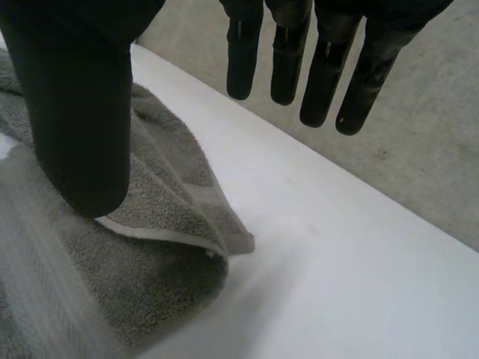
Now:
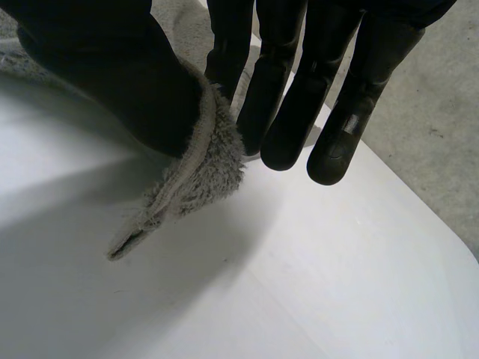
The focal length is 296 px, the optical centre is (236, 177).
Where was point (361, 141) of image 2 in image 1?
[416, 216]
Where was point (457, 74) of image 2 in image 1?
out of view
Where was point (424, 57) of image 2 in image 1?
[458, 128]
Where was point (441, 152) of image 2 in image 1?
out of view
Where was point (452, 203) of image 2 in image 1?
out of view
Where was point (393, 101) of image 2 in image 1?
[437, 172]
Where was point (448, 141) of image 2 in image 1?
out of view
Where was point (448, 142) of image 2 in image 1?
out of view
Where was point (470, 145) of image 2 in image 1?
out of view
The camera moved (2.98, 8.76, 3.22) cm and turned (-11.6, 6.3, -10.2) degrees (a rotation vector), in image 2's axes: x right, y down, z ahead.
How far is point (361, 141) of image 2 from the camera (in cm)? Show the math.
Same point in image 1: (416, 216)
Lens distortion: small
With the camera's turn undone = (416, 216) rotated by (11.6, -6.3, 10.2) degrees = (368, 182)
Shift in y = 182 - 141 = 41 px
Pixels from centre = 182 - 177 = 5 px
Depth = (focal length · move down - pixels from centre · move ahead) / shift = (296 · 8.76 - 5 · 3.22) / 41 = (2592.96 - 16.1) / 41 = 2576.86 / 41 = 62.9 cm
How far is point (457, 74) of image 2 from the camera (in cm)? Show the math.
Same point in image 1: out of view, so can't triangulate
Depth ≈ 53.2 cm
